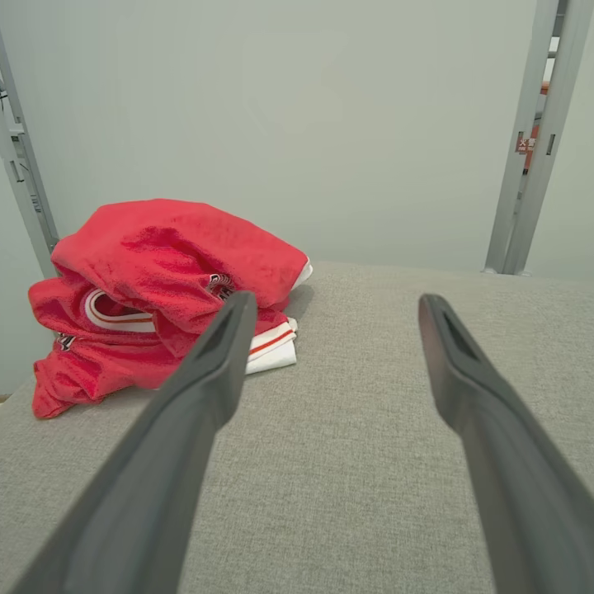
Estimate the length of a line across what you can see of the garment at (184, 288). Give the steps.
True span: about 23.5 cm
Edges: (37, 320), (310, 261)
Span in pixels = sqrt((310 - 37)^2 + (320 - 261)^2) = 279 px
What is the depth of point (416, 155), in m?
0.718
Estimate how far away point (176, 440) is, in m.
0.067
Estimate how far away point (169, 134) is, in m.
0.771
